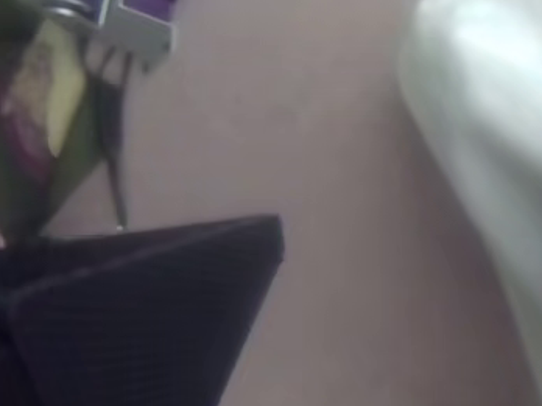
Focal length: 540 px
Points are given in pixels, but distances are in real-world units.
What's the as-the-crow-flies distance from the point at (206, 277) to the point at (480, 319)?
16.0 cm
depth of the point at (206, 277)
8.8 cm
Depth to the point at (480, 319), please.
21.0 cm
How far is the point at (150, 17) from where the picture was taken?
43.6 cm
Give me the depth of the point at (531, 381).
18.9 cm
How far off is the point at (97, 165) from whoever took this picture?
56.2 cm
